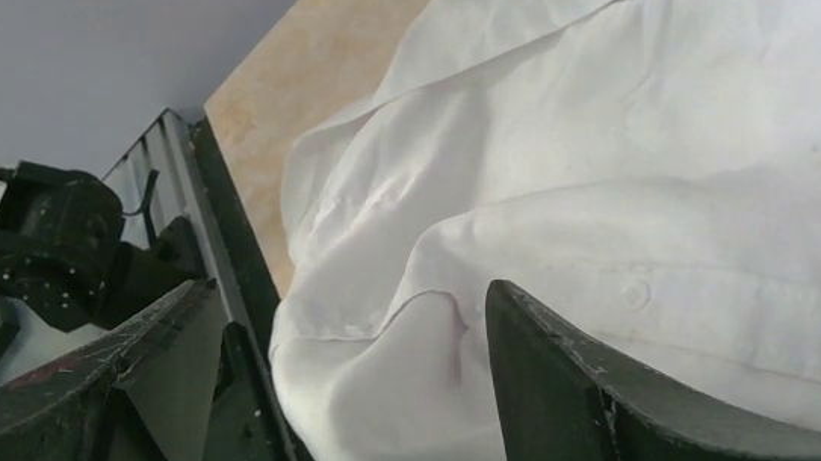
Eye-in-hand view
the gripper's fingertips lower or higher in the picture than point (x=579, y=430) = higher
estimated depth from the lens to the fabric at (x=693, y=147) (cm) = 28.2
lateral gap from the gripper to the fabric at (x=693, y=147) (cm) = right 14.6
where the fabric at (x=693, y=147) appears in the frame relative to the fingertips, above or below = above
